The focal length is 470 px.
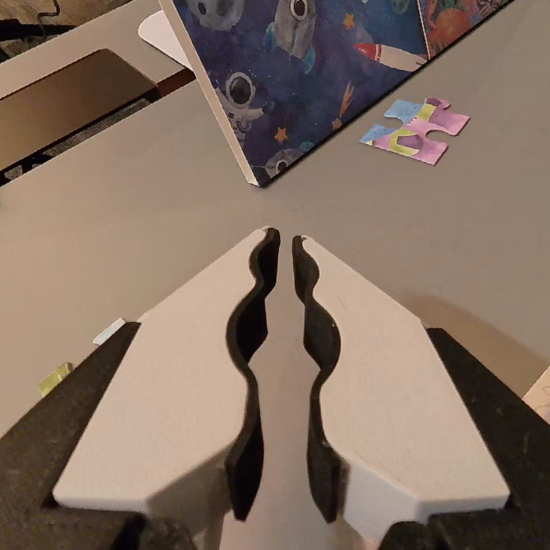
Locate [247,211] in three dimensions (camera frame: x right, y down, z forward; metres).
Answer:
(-0.015, -0.034, 0.258)

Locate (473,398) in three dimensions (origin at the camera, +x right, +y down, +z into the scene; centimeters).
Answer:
(3.4, 2.1, 7.8)

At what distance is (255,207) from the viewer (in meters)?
0.257

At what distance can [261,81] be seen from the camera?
0.794ft

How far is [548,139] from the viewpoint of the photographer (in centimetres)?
24.6

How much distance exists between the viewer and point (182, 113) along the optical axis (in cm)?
32.9

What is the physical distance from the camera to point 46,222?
28.3cm

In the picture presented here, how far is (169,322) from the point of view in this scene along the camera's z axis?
97mm

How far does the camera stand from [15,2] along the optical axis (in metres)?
2.566

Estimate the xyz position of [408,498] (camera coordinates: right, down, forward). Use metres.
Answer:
(0.018, 0.031, 0.063)

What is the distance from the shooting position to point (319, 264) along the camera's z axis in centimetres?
11.7

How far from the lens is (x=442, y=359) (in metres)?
0.086
